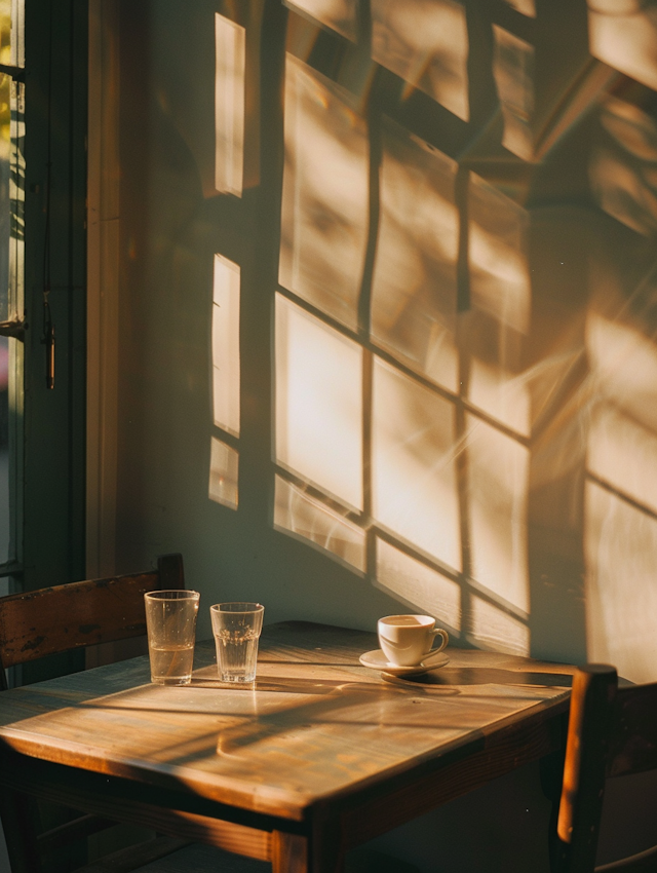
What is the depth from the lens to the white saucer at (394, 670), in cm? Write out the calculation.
Edge pixels: (359, 659), (448, 662)
Physical size parallel to the image plane ≈ 14.9 cm
Size in the image = sqrt((448 - 359)^2 + (662 - 659)^2) = 89 px
Focal length ≈ 920 px
Distance = focal length * physical size / size in the image = 920 * 14.9 / 89 = 154.0 cm
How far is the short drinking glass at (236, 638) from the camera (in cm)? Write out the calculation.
Edge pixels: (236, 602), (236, 683)
Physical size parallel to the image plane ≈ 12.9 cm
Size in the image = 683 - 602 = 81 px
Distance = focal length * physical size / size in the image = 920 * 12.9 / 81 = 146.5 cm
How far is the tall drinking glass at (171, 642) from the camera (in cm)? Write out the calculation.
Edge pixels: (171, 589), (171, 684)
Physical size parallel to the image plane ≈ 15.1 cm
Size in the image = 684 - 589 = 95 px
Distance = focal length * physical size / size in the image = 920 * 15.1 / 95 = 146.2 cm
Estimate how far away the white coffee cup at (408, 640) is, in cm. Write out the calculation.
Edge pixels: (378, 639), (448, 639)
Physical size parallel to the image plane ≈ 11.3 cm
Size in the image = 448 - 378 = 70 px
Distance = focal length * physical size / size in the image = 920 * 11.3 / 70 = 148.5 cm
